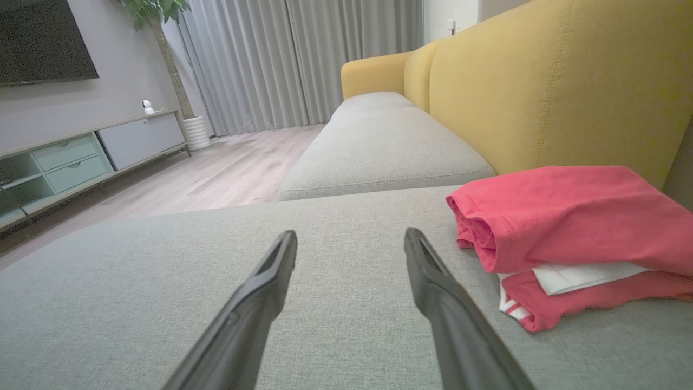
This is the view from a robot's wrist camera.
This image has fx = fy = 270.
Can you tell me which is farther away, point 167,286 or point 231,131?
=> point 231,131
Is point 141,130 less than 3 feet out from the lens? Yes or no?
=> no
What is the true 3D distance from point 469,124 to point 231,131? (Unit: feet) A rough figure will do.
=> 12 feet
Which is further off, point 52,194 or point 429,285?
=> point 52,194
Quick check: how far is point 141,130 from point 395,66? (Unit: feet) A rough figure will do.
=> 8 feet
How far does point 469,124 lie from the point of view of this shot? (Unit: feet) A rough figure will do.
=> 3 feet
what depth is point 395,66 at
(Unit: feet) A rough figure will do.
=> 8 feet
